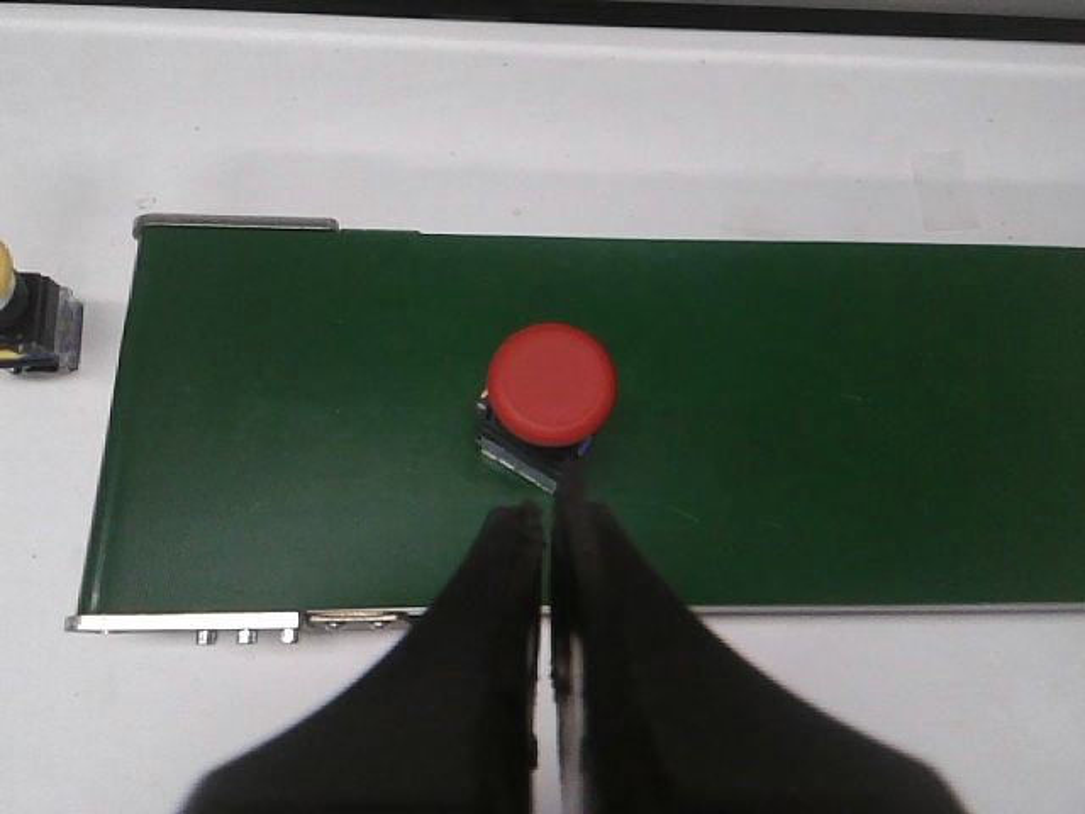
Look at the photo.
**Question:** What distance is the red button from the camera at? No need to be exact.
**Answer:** It's about 26 cm away.

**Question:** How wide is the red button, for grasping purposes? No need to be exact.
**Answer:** Looks like 4 cm.

